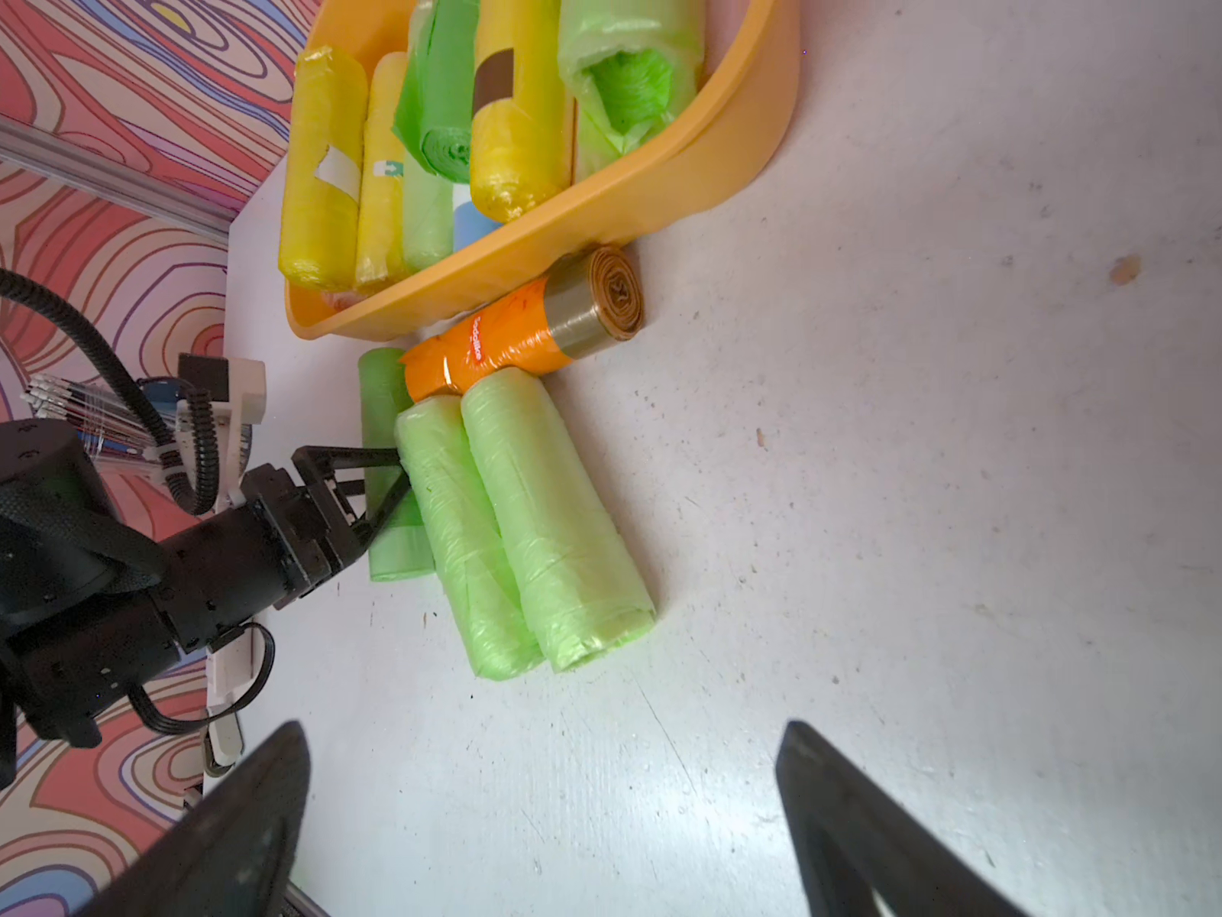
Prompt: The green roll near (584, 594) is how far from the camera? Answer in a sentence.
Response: The distance between the lens and the green roll near (584, 594) is 219 millimeters.

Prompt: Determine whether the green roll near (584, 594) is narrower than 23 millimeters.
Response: nope

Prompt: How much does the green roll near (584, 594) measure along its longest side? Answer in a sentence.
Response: In the real world, the longest dimension of the green roll near (584, 594) is about 138 millimeters.

